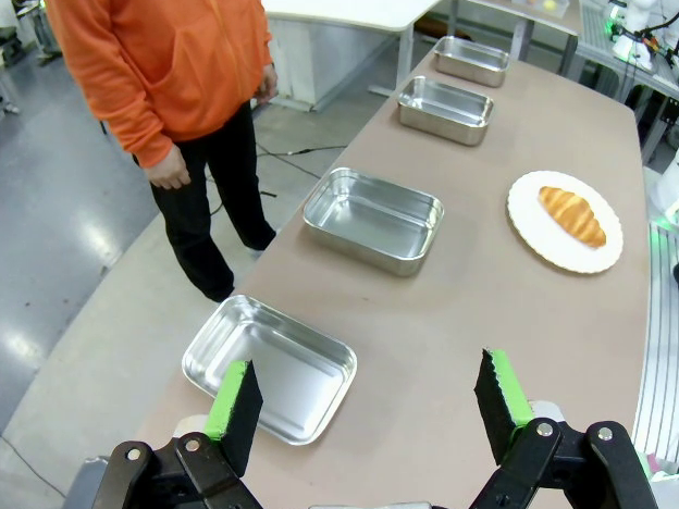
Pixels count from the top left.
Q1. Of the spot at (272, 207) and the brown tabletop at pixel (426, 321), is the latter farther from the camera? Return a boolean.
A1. False

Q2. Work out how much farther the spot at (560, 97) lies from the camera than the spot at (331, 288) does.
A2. Close to 30 cm.

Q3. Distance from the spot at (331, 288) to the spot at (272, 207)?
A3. Best guess: 139 cm.

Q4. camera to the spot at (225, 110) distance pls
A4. Roughly 83 cm from the viewpoint.

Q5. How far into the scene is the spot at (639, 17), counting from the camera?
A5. 112 cm or so.

